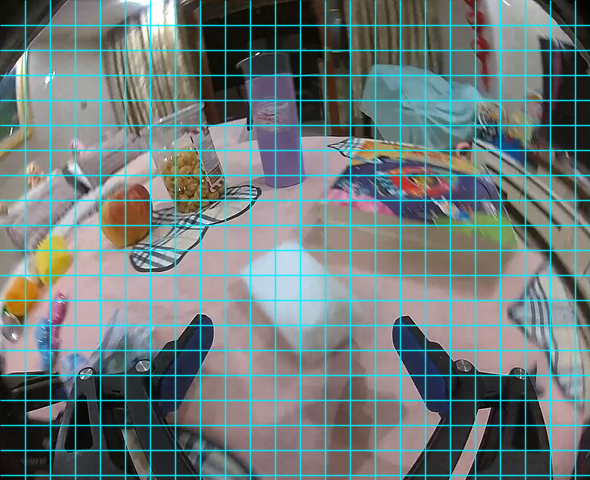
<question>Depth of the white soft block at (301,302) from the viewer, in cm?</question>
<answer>Approximately 13.1 cm.</answer>
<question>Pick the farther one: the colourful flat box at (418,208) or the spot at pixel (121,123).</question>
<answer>The spot at pixel (121,123).</answer>
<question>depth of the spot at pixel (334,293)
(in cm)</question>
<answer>Approximately 13.2 cm.</answer>
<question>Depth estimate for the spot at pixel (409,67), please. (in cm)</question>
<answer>Approximately 159.5 cm.</answer>
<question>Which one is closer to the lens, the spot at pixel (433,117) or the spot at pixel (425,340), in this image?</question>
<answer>The spot at pixel (425,340).</answer>
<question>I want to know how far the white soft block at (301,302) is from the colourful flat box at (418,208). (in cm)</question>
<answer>Approximately 12.3 cm.</answer>
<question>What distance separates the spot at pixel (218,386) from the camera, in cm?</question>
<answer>Approximately 12.3 cm.</answer>
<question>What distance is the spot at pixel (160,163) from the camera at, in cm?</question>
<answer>Approximately 29.0 cm.</answer>
